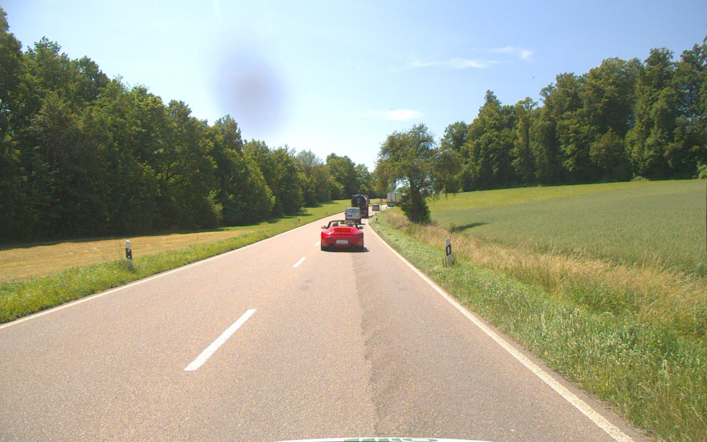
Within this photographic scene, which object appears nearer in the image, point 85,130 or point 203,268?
point 203,268

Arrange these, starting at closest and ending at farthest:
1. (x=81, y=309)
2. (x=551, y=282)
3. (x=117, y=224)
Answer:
(x=81, y=309) < (x=551, y=282) < (x=117, y=224)

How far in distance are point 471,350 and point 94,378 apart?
4.08m

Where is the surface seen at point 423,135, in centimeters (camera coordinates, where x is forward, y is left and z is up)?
(6623, -716, 865)

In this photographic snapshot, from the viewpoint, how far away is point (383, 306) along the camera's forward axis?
10.4m

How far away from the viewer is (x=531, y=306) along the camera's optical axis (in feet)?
29.1

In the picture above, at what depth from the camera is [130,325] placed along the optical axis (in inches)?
336

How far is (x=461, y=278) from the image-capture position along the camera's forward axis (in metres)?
13.4

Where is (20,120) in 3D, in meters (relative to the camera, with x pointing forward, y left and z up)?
(72.04, 41.05, 11.13)

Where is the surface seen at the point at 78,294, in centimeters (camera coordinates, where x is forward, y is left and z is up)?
(1189, 561, -147)

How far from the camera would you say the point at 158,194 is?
3052 inches

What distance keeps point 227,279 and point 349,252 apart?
10171 mm

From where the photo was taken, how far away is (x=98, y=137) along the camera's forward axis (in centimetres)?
6772

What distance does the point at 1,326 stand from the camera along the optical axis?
8719mm

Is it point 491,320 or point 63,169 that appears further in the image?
point 63,169

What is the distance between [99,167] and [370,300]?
210 ft

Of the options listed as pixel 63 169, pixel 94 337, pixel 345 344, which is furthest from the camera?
pixel 63 169

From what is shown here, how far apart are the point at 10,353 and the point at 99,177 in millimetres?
64731

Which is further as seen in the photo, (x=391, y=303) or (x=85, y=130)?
(x=85, y=130)

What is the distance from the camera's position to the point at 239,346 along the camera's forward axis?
701 centimetres

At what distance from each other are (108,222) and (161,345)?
71.9m

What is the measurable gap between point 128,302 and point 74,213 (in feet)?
196

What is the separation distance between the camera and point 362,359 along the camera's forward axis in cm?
650
